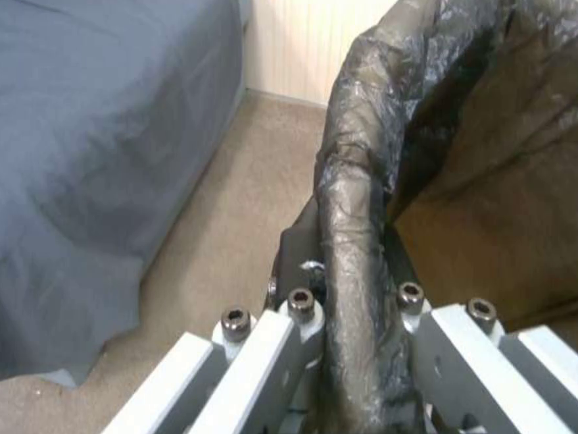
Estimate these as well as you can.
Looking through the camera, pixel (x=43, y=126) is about 0.38 m away.
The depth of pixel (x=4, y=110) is 0.40 m.
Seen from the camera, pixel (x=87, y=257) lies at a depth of 0.38 m.
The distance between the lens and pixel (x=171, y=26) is 0.58 m.
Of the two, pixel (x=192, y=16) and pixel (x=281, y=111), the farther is pixel (x=281, y=111).
